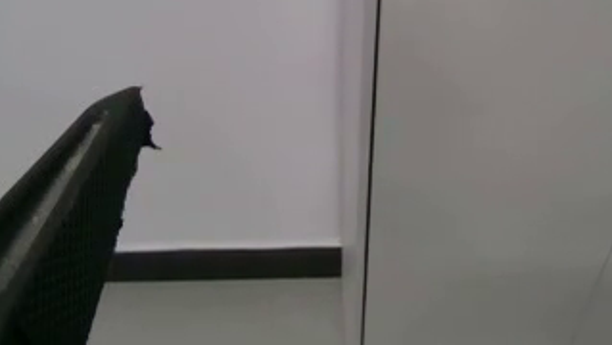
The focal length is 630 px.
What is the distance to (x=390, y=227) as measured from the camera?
0.49 meters

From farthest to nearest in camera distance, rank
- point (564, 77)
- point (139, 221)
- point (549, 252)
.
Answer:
point (139, 221), point (549, 252), point (564, 77)

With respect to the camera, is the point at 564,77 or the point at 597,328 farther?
the point at 597,328

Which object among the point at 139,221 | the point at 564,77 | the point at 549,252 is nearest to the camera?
the point at 564,77

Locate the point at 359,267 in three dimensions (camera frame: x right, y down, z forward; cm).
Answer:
(4.4, 7.8, 51.9)

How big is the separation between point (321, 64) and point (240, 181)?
18.7 cm

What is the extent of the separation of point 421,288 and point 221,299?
1.206ft

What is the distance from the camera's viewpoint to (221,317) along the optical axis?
0.82 meters

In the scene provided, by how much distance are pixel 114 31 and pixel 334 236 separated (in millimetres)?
372

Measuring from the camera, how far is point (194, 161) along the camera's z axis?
28.76 inches

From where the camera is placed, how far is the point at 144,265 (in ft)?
2.72

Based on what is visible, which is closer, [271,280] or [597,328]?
[597,328]

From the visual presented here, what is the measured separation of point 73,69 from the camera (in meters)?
0.65

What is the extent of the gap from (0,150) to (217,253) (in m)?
0.28

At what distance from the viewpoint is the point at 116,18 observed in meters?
0.61

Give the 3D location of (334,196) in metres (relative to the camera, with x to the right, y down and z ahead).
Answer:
(0.034, 0.028, 0.765)

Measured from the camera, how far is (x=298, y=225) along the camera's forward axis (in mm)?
802

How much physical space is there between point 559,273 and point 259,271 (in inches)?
16.40

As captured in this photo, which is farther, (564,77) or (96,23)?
(96,23)

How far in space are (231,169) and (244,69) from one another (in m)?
0.14

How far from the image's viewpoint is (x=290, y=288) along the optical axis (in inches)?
33.41

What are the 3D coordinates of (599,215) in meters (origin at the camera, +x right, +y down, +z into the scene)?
(0.233, 0.034, 0.488)

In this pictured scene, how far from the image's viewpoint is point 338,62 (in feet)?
2.10
